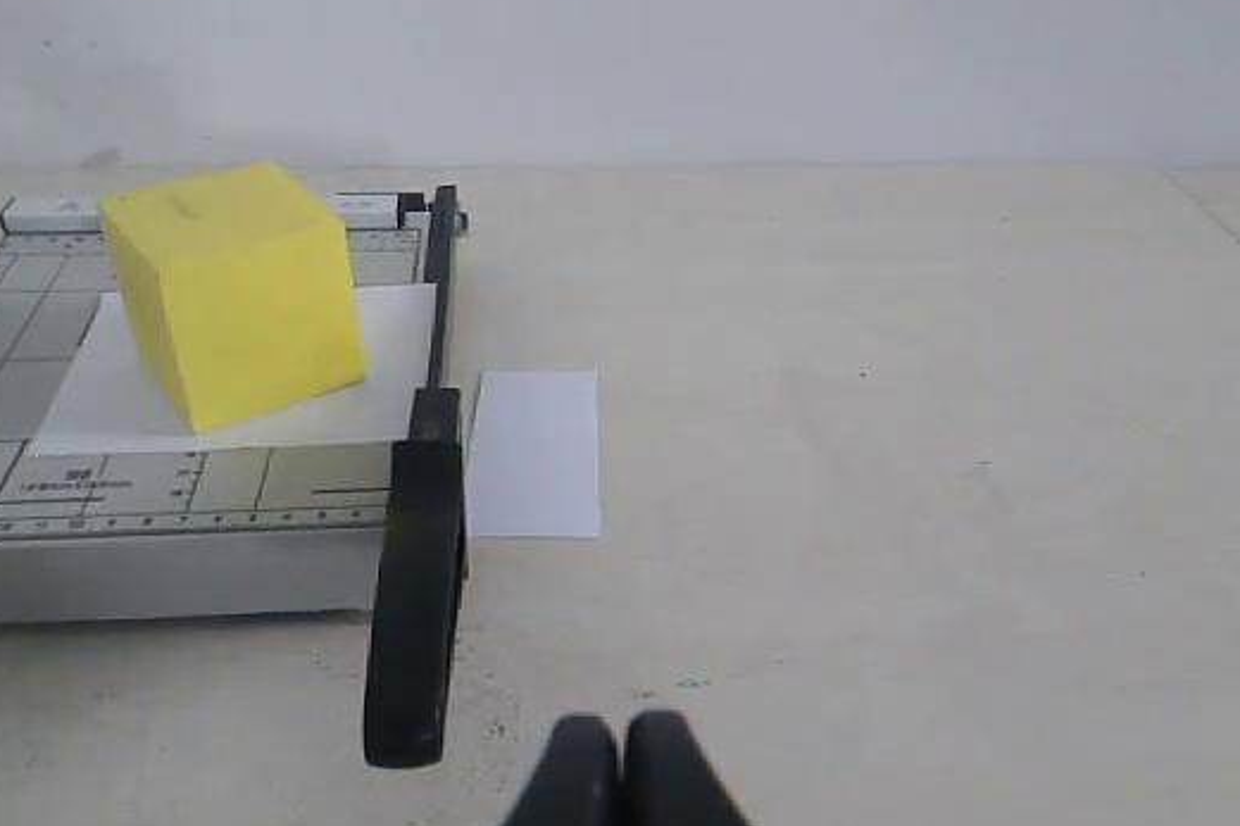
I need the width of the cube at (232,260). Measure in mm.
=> 79 mm
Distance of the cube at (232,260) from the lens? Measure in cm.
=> 36.0 cm
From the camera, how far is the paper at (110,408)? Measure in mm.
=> 398 mm
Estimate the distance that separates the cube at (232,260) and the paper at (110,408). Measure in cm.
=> 7.8 cm
